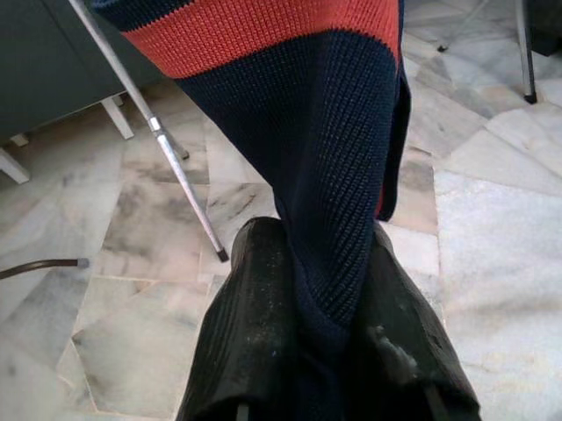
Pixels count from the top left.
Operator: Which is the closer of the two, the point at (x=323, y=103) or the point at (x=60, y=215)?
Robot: the point at (x=323, y=103)
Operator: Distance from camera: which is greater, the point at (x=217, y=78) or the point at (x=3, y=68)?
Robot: the point at (x=3, y=68)
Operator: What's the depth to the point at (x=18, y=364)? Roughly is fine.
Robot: 819 mm
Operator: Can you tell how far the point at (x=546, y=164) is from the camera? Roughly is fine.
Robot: 918 mm
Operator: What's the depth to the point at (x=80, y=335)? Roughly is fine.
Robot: 830 mm
